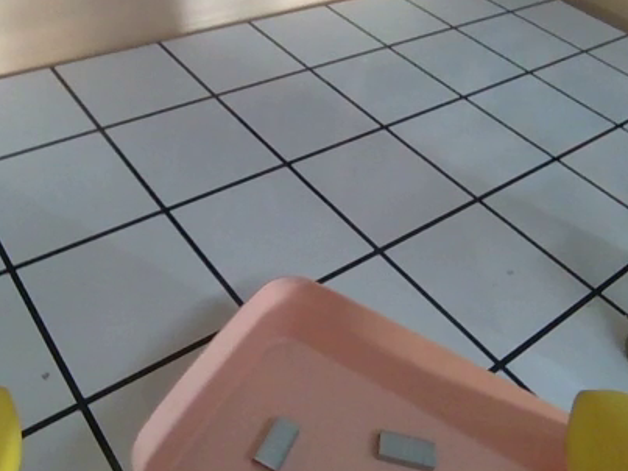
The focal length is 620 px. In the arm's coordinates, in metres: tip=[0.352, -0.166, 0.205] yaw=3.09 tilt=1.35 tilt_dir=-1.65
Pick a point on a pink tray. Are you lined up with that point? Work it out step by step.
Pink tray: pixel (208, 418)
Going straight down, the gripper lands: below the picture
Offset right in the picture ≈ -0.018 m
Offset up in the picture ≈ 0.110 m
Picture right, in the arm's axes = (cos(yaw), sin(yaw)) = (cos(3.09), sin(3.09)) = (-0.999, 0.052)
Picture up, in the arm's axes = (-sin(yaw), cos(yaw)) = (-0.052, -0.999)
Move = offset right × picture right + offset up × picture up = -0.018 × (-0.999, 0.052) + 0.110 × (-0.052, -0.999) = (0.012, -0.111) m
Target = tip + move = (0.352, -0.166) + (0.012, -0.111) = (0.364, -0.277) m
Distance to move = √(0.012² + (-0.111)²) = 0.112 m
Lined up (within 0.02 m)? 0.112 ≥ 0.02, so no
